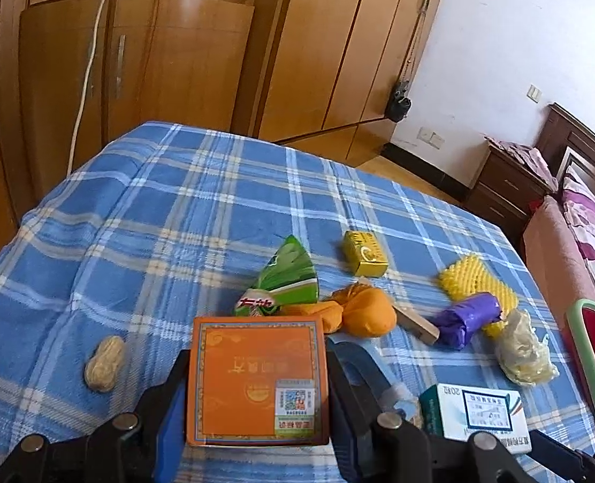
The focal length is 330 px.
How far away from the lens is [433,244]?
0.34 metres

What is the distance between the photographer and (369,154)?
6.546 feet

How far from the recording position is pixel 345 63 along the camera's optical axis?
105.8 cm

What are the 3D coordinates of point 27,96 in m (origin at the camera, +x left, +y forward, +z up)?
(0.721, 0.613, 0.434)

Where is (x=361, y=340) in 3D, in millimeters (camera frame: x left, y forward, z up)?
(-39, 188, -58)

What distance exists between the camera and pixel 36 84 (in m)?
0.59

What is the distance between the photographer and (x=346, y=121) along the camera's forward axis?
4.459 ft

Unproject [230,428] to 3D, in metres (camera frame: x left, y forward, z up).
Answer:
(0.019, 0.084, -0.055)

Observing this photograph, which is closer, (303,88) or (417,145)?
(303,88)

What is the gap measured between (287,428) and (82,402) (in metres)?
0.11

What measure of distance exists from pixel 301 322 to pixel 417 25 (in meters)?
1.94

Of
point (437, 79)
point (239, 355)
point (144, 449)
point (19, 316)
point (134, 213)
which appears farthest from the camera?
point (437, 79)

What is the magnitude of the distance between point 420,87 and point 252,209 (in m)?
2.14

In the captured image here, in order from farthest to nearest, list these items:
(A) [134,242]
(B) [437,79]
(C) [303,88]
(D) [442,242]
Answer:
1. (B) [437,79]
2. (C) [303,88]
3. (D) [442,242]
4. (A) [134,242]

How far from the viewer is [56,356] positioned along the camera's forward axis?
0.13 metres

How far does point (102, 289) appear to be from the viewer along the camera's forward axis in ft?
0.57

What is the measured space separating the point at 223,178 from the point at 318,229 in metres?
0.11

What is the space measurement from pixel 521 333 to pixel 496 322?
0.131 feet

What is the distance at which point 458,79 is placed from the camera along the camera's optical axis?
178.4 centimetres

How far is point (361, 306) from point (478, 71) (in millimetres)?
2214

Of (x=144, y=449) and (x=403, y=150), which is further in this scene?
(x=403, y=150)

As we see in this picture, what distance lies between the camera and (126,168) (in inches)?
11.24

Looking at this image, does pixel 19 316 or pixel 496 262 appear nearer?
pixel 19 316
